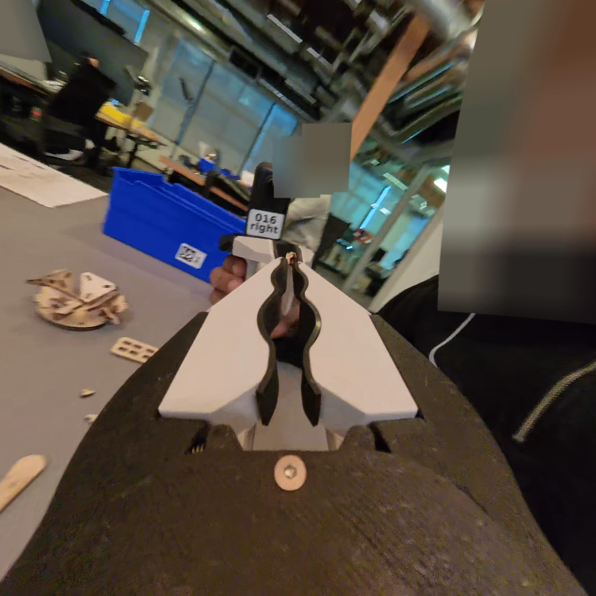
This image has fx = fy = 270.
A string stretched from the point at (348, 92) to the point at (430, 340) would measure 461.8 cm.
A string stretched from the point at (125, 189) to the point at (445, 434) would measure 47.4 cm.
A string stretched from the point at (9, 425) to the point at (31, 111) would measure 303.0 cm.
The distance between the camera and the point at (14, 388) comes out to 16.8 cm.
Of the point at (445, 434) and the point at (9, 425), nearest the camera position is the point at (445, 434).
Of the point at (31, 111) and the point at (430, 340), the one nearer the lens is the point at (430, 340).
